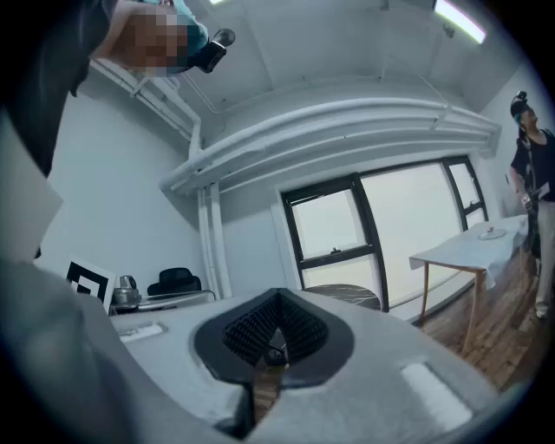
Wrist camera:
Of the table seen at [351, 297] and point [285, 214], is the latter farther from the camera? yes
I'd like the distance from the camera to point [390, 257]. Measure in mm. roughly 1214 millimetres
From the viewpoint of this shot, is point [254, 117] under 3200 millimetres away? yes
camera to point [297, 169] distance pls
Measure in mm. roughly 1302 millimetres
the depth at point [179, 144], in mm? roughly 1414 millimetres
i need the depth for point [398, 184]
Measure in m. roughly 1.291 metres
